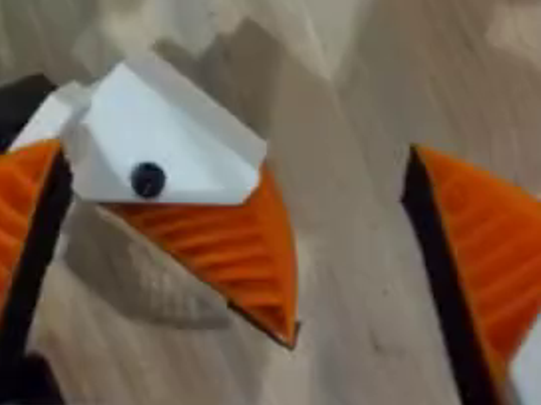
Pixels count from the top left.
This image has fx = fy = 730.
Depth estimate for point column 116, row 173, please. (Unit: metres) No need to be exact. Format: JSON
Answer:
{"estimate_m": 0.21}
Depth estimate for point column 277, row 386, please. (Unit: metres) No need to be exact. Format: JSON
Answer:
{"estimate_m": 0.43}
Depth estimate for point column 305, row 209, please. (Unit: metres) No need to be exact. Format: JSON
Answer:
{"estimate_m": 0.40}
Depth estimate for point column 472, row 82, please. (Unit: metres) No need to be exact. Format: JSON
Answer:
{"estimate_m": 0.36}
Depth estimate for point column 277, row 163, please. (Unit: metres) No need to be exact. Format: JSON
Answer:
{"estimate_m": 0.39}
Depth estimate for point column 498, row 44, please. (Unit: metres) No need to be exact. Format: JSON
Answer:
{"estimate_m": 0.35}
